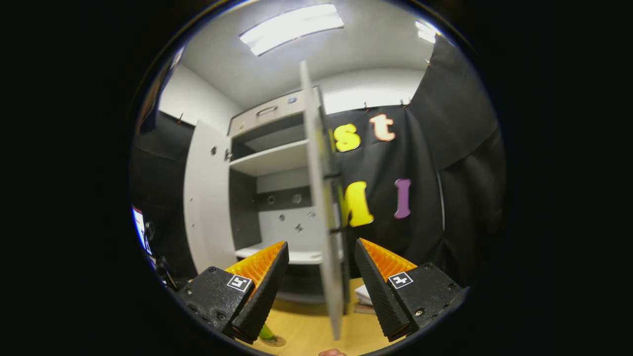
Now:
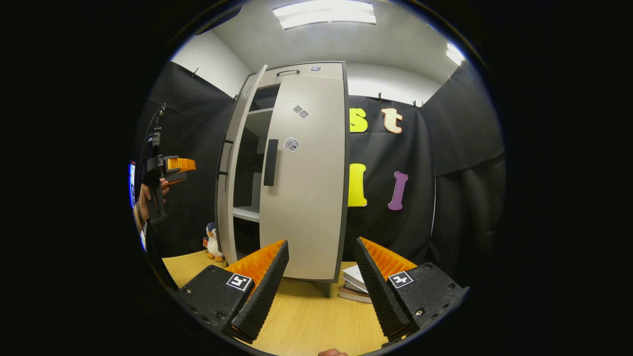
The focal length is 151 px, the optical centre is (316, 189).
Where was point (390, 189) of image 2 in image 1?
[395, 199]
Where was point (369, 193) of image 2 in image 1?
[373, 208]
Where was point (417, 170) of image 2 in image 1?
[418, 172]
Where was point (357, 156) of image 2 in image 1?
[354, 174]
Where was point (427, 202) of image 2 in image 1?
[434, 203]
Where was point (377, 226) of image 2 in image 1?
[388, 237]
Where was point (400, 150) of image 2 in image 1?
[397, 155]
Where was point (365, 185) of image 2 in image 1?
[368, 201]
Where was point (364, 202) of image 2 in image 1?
[370, 219]
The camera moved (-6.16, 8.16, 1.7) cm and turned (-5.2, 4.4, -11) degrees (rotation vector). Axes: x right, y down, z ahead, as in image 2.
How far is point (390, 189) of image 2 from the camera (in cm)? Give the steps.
Same point in image 1: (395, 199)
Lens distortion: too large to triangulate
Estimated depth ≈ 88.5 cm
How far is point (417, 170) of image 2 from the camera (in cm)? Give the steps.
Same point in image 1: (418, 172)
Lens distortion: too large to triangulate
Estimated depth ≈ 85.1 cm
